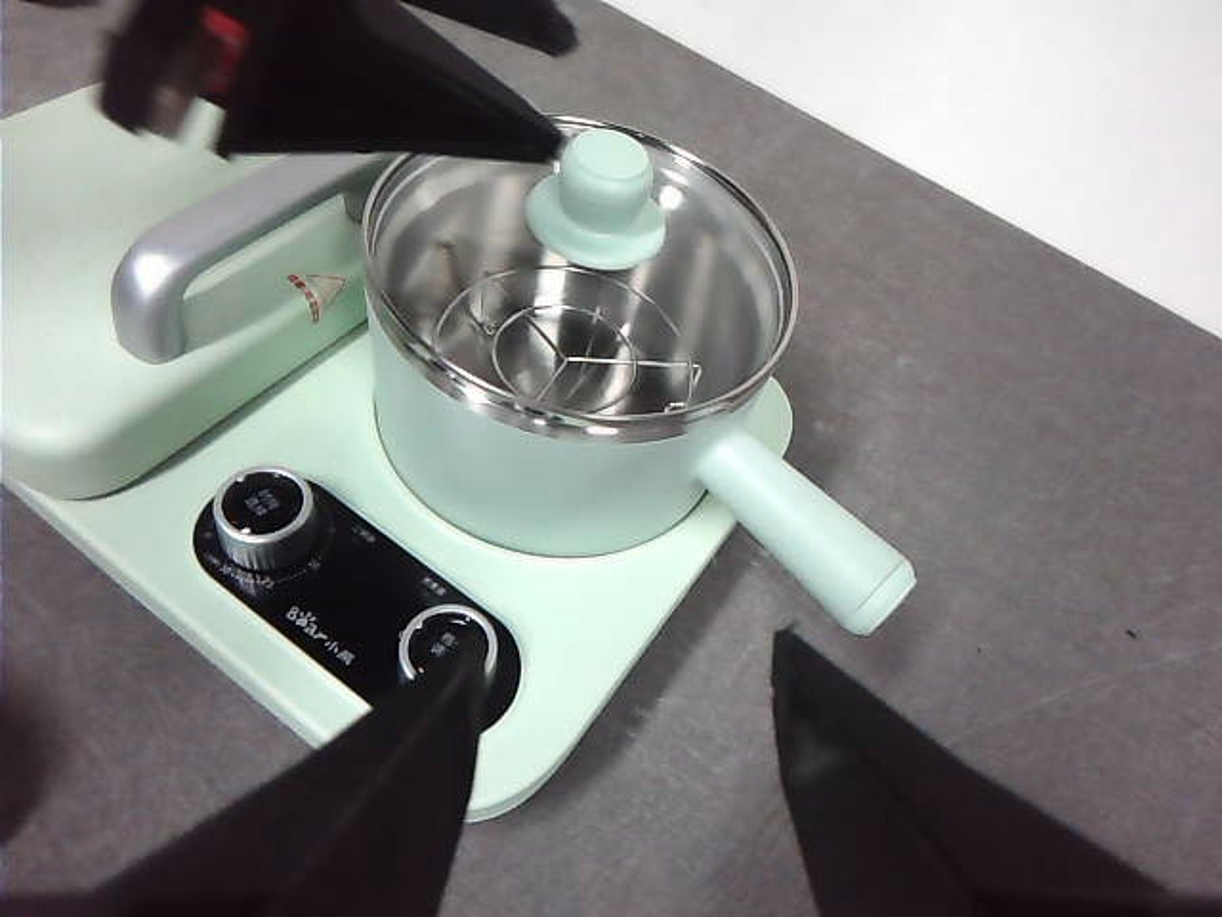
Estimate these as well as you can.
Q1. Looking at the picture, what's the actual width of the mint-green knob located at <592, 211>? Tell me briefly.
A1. Looks like 4.1 cm.

